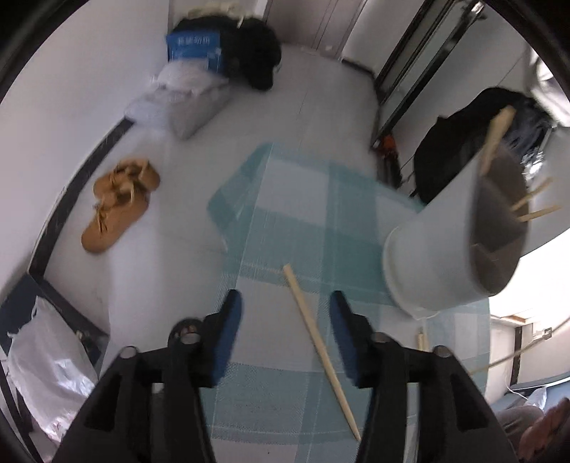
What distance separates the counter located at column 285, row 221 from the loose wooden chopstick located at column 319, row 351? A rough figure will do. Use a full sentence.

The segment joining the counter located at column 285, row 221 and the loose wooden chopstick located at column 319, row 351 has a length of 5 inches.

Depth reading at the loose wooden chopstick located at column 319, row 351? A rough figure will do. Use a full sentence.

Measured from the camera, the loose wooden chopstick located at column 319, row 351 is 6 inches away.

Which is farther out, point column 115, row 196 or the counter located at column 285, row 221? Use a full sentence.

Checking point column 115, row 196 against the counter located at column 285, row 221, the farther from the camera turns out to be point column 115, row 196.

